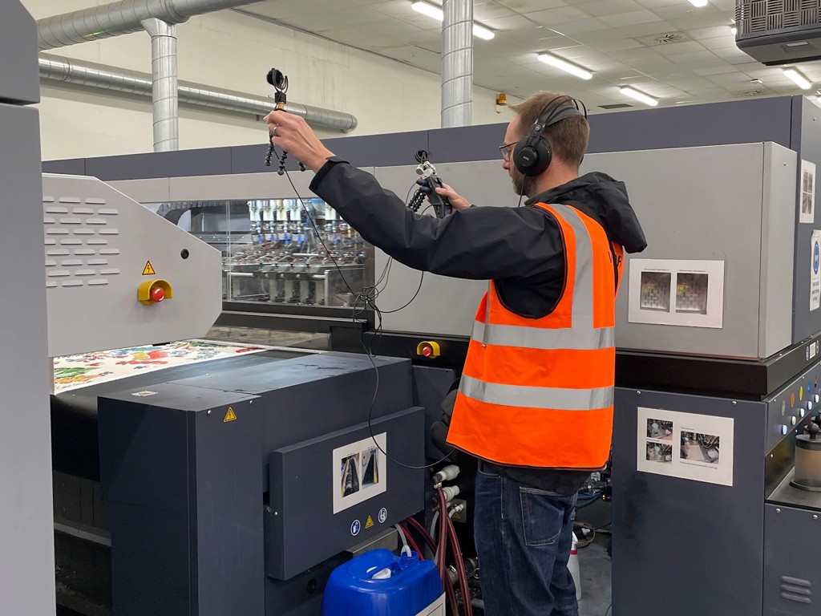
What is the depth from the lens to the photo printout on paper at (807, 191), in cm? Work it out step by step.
Edges: (808, 161), (806, 224)
Real size across the line of sight ≈ 18.5 cm
Size in the image = √((808 - 806)² + (224 - 161)²) = 63 px
Focal length ≈ 730 px
Depth = focal length · real size / size in the image = 730 · 18.5 / 63 = 214.4 cm
